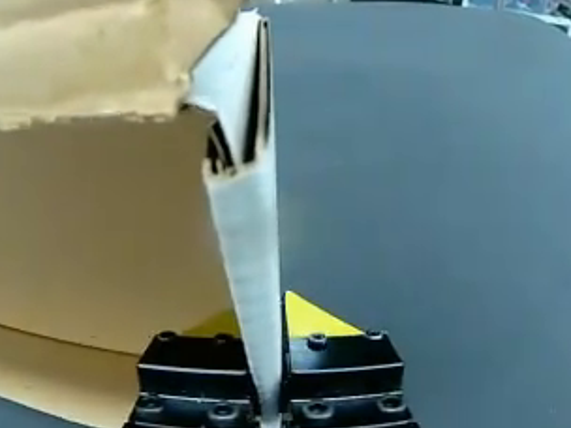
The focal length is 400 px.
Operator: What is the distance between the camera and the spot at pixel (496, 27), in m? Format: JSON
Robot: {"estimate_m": 0.435}
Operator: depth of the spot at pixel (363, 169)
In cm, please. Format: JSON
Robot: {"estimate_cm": 23.7}
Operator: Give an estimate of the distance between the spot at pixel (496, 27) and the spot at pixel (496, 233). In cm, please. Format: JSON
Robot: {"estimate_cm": 39.3}
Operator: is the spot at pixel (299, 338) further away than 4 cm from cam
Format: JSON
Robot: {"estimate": true}
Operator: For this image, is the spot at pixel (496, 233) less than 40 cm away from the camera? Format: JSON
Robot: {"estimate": true}
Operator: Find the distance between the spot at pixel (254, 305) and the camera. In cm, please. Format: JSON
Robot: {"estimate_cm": 6.3}
